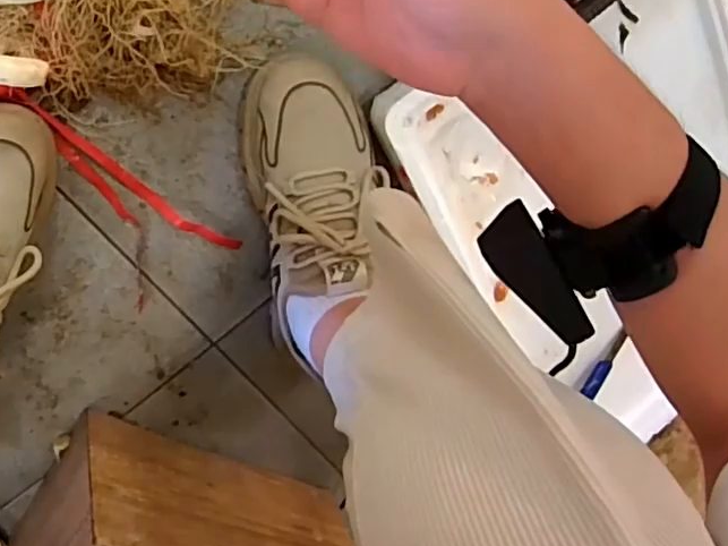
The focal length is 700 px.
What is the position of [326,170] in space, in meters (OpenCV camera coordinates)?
(-0.027, -0.078, 0.539)

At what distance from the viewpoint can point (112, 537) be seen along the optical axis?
0.47 meters

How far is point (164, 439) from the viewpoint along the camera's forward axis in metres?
0.65

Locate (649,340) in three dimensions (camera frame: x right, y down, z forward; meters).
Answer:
(0.144, 0.031, 0.323)

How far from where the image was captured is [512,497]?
27.8 centimetres

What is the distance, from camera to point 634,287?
0.29 m

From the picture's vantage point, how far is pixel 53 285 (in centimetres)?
54.8

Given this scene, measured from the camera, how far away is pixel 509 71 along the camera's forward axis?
250 mm

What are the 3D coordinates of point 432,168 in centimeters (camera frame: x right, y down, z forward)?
(6.3, -8.9, 60.9)

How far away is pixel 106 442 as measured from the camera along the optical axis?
0.57 meters

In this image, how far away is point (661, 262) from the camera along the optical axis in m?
0.28

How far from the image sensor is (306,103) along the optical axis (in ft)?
1.73
